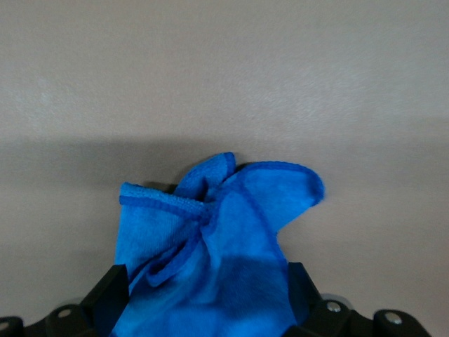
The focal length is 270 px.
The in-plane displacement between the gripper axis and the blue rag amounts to 0 cm left and 2 cm up.
